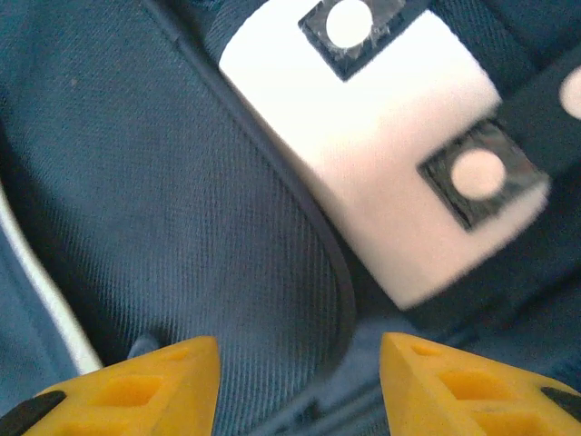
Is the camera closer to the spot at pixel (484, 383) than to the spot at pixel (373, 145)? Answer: Yes.
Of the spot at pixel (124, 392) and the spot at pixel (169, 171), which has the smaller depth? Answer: I'd say the spot at pixel (124, 392).
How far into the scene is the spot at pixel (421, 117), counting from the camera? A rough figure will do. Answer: Roughly 108 millimetres.
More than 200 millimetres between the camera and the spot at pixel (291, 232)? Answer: No.
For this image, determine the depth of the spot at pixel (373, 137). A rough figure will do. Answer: Roughly 112 millimetres from the viewpoint.
